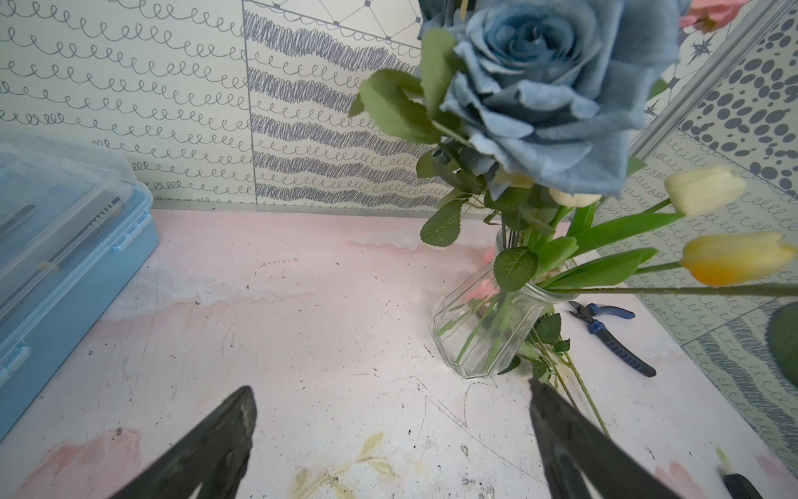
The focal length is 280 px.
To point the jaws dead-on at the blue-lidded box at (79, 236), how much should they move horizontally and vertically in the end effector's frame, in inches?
12.0 in left, 1.1 in down.

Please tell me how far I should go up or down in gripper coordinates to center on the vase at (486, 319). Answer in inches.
5.2 in down.

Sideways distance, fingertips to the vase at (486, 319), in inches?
4.2 in right.

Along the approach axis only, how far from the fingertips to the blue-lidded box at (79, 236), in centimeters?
18.1 cm.

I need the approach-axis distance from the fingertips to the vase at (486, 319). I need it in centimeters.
18.9 cm.

